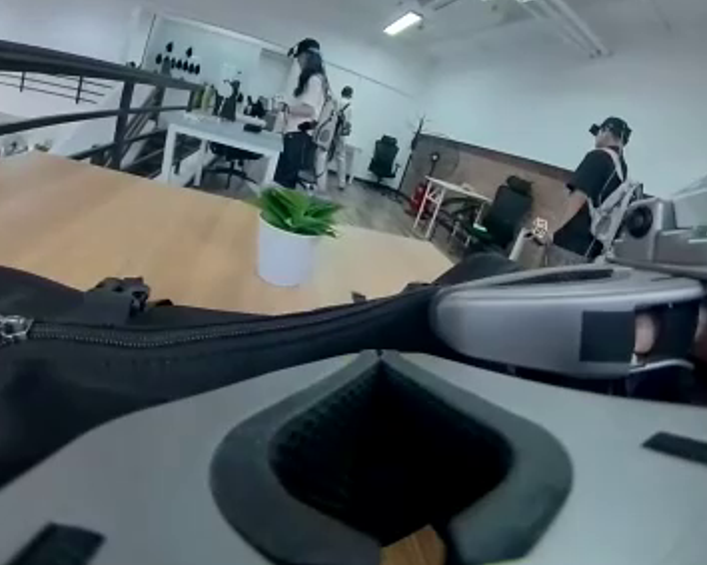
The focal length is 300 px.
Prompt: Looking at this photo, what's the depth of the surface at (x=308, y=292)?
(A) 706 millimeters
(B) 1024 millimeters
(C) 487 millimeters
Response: C

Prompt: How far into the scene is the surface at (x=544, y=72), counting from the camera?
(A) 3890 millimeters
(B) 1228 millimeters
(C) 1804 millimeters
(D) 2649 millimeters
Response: D

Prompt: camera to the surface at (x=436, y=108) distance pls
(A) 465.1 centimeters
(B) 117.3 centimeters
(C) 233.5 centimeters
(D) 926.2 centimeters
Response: A

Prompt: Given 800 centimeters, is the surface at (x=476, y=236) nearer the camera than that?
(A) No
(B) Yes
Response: B

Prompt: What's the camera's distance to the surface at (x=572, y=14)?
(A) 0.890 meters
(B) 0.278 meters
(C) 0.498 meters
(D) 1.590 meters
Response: D

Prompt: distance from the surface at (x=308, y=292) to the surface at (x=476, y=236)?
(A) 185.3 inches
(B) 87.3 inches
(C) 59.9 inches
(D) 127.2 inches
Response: D

